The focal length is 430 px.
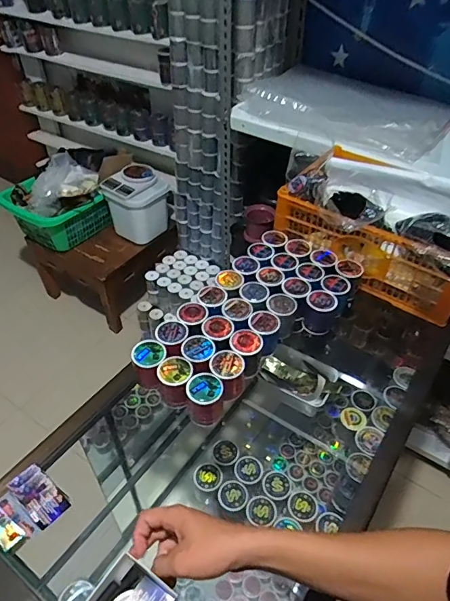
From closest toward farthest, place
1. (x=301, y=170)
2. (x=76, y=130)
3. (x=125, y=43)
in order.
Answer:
1. (x=301, y=170)
2. (x=125, y=43)
3. (x=76, y=130)

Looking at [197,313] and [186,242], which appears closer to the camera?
[197,313]

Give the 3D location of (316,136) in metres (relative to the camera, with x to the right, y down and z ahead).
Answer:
(0.220, -0.396, 1.041)

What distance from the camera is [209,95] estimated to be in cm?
129.4

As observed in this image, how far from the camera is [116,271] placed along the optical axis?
1779 millimetres

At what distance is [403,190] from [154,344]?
63.8 centimetres

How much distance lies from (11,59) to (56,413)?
1758mm

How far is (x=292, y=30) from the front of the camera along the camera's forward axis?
1.33m

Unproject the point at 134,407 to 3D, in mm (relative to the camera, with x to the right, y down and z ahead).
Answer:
(-265, 313, 1268)

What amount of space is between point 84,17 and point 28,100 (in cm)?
63.3

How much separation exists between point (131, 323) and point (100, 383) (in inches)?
13.07

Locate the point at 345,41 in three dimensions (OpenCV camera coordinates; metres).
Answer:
(0.361, -0.771, 1.288)

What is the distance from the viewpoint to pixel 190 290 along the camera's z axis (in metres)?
1.63

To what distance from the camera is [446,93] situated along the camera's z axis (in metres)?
1.22

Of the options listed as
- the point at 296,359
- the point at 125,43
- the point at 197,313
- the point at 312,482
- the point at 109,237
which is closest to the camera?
the point at 197,313

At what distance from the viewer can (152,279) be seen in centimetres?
166.3

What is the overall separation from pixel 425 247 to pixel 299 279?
22.9 centimetres

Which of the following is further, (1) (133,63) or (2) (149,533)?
(1) (133,63)

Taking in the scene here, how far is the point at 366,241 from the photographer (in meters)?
0.85

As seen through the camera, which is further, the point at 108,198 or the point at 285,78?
the point at 108,198

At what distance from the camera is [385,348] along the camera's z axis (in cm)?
111.1

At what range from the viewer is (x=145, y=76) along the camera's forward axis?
5.495ft

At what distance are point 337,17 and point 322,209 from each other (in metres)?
0.77
